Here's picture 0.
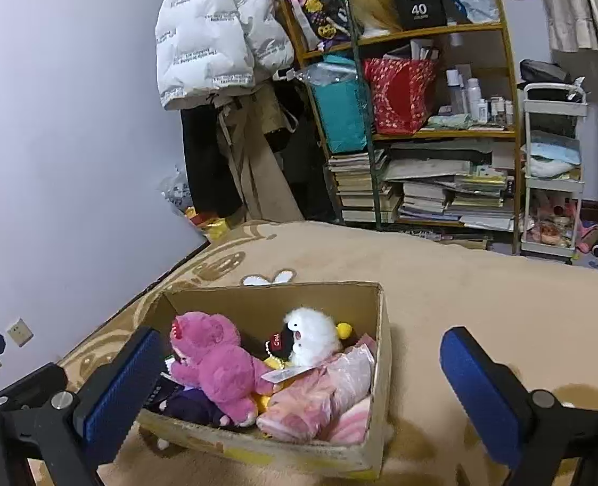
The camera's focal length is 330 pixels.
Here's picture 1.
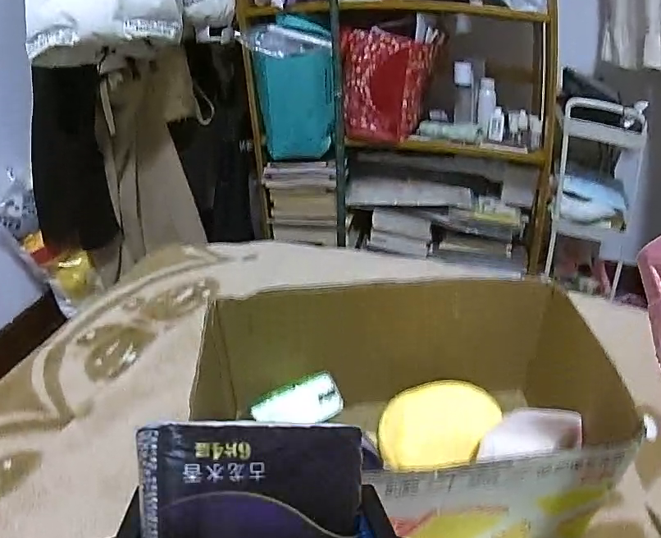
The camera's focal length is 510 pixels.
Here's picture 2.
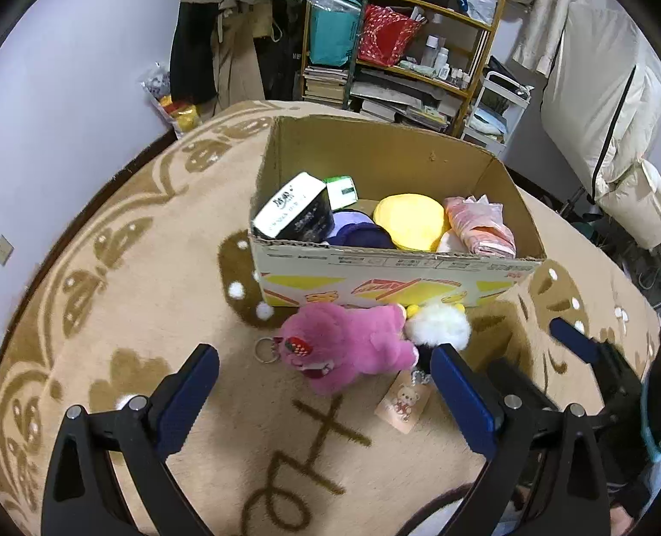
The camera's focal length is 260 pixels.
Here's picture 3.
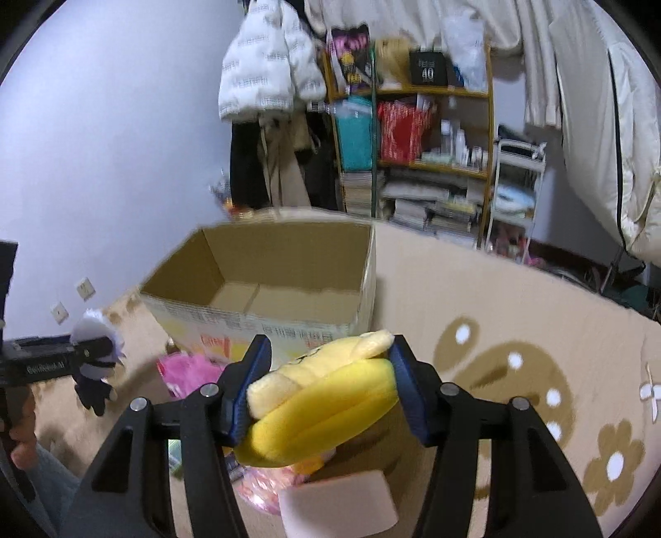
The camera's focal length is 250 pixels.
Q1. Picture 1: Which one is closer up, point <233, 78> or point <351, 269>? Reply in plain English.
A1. Measured from the camera, the closer of point <233, 78> and point <351, 269> is point <351, 269>.

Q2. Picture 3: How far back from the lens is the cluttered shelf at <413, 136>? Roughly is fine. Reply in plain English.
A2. The camera is separated from the cluttered shelf at <413, 136> by 35in.

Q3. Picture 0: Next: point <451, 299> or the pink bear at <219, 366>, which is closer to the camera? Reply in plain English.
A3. Of point <451, 299> and the pink bear at <219, 366>, the camera is closer to the pink bear at <219, 366>.

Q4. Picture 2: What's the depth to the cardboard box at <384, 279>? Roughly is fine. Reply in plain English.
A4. The cardboard box at <384, 279> is at a depth of 8in.

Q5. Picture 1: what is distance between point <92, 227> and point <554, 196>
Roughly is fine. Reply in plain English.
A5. The segment joining point <92, 227> and point <554, 196> has a length of 42in.

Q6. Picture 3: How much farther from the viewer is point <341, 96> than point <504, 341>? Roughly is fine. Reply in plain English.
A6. From the camera, point <341, 96> is more distant than point <504, 341> by 26in.

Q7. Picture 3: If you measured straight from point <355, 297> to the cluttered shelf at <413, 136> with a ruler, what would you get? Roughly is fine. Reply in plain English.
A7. The vector from point <355, 297> to the cluttered shelf at <413, 136> has a length of 34in.

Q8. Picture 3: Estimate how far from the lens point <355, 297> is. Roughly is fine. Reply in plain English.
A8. The camera depth at point <355, 297> is 13in.

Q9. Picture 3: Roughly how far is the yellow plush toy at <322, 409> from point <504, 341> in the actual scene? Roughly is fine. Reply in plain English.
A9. The yellow plush toy at <322, 409> and point <504, 341> sit about 11in from each other.

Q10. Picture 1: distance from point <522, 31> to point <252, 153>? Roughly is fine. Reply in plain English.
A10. Point <522, 31> and point <252, 153> sit about 31in from each other.

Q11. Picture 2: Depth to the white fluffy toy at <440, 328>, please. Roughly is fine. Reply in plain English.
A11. The photo places the white fluffy toy at <440, 328> at a depth of 8in.

